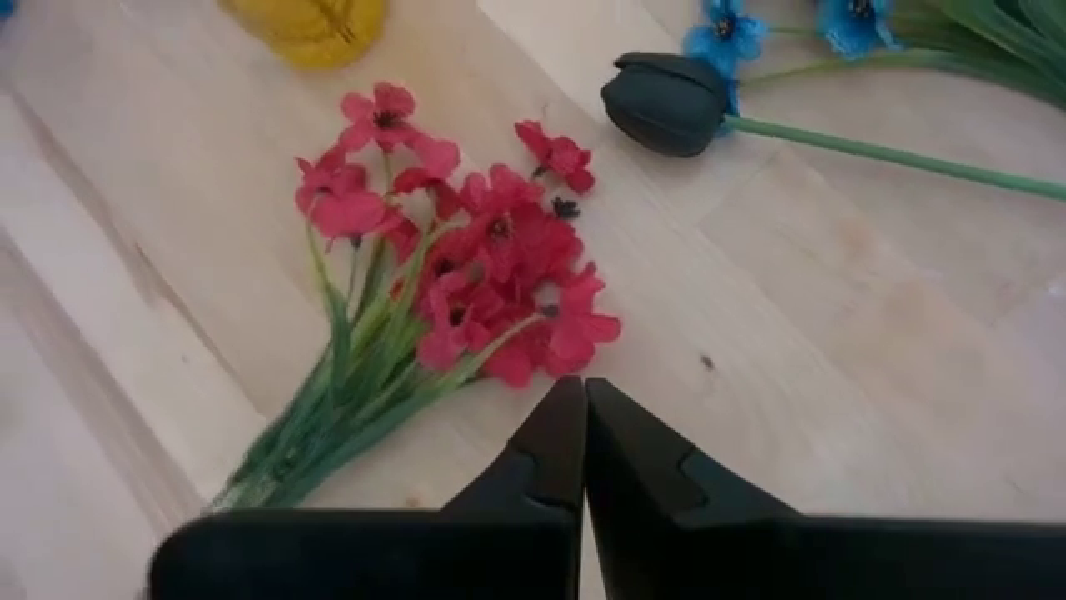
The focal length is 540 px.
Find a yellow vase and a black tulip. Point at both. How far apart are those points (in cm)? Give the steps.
Yellow vase: pixel (320, 32), depth: about 21.9 cm
Black tulip: pixel (663, 94), depth: about 19.0 cm
Difference across the image: about 13.9 cm
Depth difference = 21.9 - 19.0 = 2.9 cm
Total distance = sqrt(difference across the image^2 + depth difference^2) = sqrt(13.9^2 + 2.9^2) = 14.2 cm
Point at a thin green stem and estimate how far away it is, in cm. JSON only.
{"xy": [1011, 182], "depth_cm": 19.5}
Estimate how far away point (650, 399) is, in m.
0.212
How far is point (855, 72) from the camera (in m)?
0.210
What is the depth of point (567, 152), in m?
0.203
